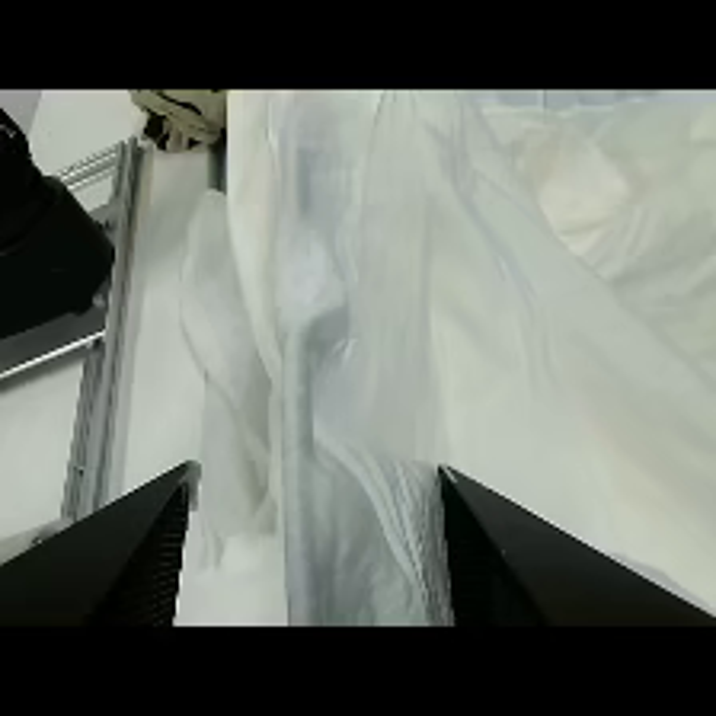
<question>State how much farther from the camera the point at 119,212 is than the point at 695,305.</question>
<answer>32.4 cm</answer>
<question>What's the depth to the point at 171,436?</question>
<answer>50.6 cm</answer>
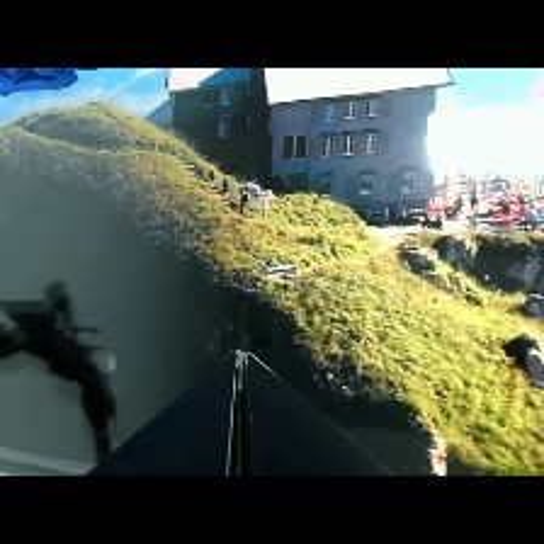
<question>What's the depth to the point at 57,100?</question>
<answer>65.6 cm</answer>
